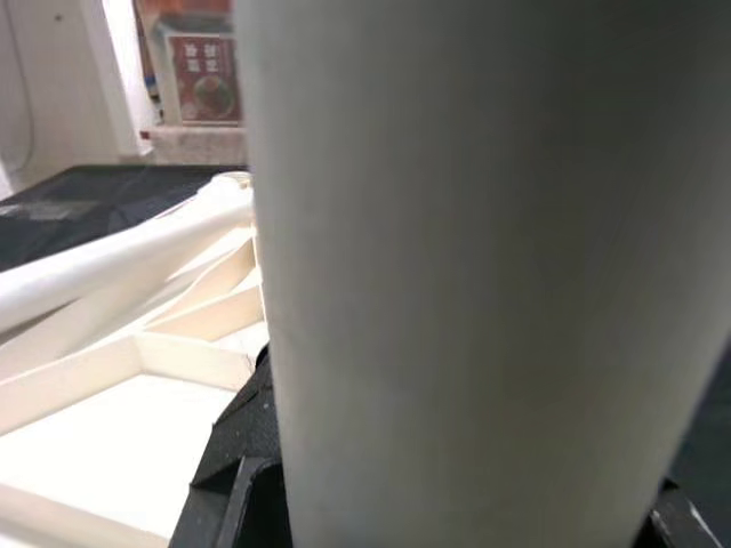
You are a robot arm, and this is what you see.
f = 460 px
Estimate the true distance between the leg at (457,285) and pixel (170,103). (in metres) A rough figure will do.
1.16 m
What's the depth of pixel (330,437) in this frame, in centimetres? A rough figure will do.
6 cm
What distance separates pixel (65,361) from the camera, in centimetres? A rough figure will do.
28 cm
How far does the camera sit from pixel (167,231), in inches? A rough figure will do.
16 in
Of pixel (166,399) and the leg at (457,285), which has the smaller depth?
the leg at (457,285)
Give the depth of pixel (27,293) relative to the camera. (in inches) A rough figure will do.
12 in
